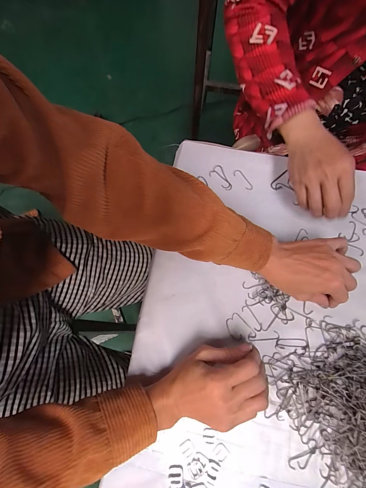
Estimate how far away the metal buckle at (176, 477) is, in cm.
29.4
